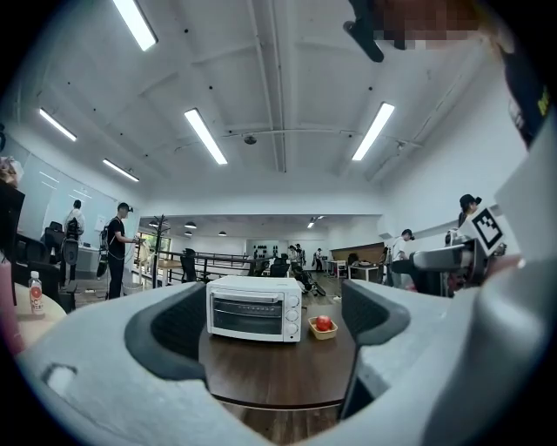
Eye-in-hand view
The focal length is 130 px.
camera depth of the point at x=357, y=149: 76 inches
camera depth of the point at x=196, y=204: 136 inches
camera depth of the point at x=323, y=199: 128 inches
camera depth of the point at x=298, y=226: 199 inches
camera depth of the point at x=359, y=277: 176 inches
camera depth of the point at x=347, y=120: 77 inches
